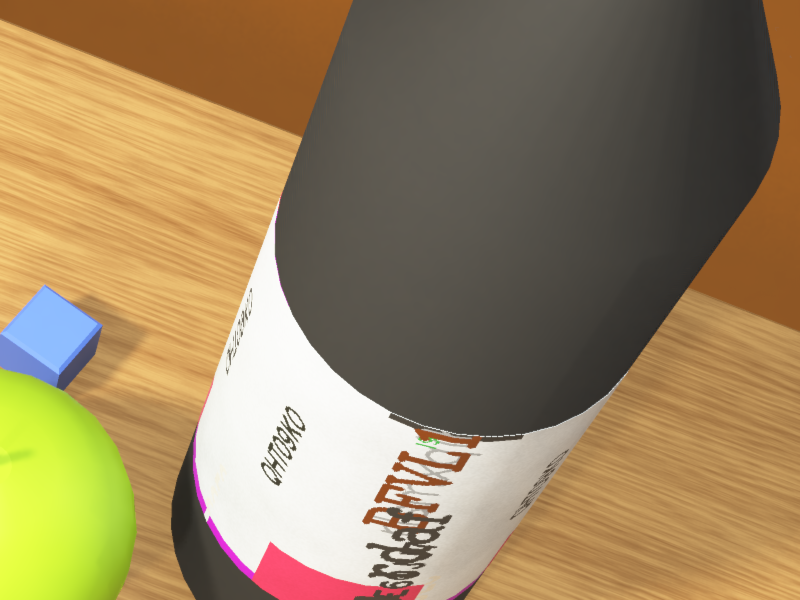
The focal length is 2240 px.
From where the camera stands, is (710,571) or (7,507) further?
(710,571)

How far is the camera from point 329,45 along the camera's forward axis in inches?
63.03

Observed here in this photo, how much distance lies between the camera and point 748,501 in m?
0.671

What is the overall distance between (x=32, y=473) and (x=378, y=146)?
0.164 m

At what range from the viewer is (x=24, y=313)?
2.039ft

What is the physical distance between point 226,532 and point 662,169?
20.6cm

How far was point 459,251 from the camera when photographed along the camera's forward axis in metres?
0.423

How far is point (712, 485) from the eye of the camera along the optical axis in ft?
2.202

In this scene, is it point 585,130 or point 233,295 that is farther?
point 233,295

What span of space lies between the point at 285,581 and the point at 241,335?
0.075 m

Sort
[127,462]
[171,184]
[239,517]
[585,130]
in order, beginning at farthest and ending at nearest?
[171,184] > [127,462] > [239,517] > [585,130]

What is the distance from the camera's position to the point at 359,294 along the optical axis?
0.455 meters

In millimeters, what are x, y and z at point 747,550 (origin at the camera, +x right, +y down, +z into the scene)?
(103, 74, 663)

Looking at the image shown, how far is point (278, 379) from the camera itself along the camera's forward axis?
50.5 cm

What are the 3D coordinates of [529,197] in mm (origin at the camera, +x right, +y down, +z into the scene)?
(24, -19, 409)

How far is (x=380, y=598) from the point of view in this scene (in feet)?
1.851

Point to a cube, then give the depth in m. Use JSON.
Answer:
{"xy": [49, 339], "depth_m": 0.620}

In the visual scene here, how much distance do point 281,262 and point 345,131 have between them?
0.060 m
